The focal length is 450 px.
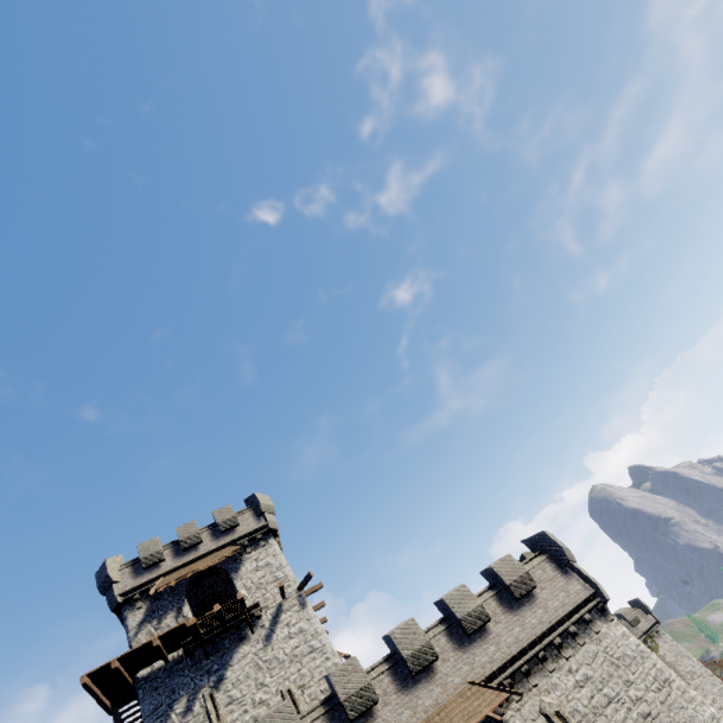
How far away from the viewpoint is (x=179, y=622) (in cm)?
2445

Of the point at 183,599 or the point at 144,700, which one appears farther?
the point at 183,599

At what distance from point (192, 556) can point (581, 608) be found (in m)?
22.6

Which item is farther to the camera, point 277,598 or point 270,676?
point 277,598

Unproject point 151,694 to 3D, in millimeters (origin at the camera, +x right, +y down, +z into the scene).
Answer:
(-10991, 17962, 21242)

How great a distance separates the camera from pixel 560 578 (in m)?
20.9

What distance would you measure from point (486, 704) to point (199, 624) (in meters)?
15.6

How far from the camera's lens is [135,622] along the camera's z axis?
80.2 ft

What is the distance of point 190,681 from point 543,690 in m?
17.5

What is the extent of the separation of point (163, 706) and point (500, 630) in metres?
17.3

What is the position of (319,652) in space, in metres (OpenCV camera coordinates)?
(-2.36, 16.77, 23.05)

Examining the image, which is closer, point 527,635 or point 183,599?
point 527,635

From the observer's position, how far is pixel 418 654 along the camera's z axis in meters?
17.5

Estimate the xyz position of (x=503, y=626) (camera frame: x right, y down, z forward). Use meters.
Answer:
(6.26, 12.32, 18.91)

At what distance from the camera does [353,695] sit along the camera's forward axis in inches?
635

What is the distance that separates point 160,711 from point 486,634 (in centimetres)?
1682

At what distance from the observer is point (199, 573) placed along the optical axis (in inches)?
1074

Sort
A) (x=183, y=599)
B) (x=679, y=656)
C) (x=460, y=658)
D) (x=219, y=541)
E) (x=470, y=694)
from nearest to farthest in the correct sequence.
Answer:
(x=470, y=694)
(x=460, y=658)
(x=183, y=599)
(x=219, y=541)
(x=679, y=656)

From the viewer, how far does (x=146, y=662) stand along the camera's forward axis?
2216 cm

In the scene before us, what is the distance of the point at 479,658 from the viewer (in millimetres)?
17779

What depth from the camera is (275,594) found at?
2593 cm

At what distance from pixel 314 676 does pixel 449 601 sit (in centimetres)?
916

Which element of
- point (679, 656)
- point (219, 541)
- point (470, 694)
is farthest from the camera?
point (679, 656)
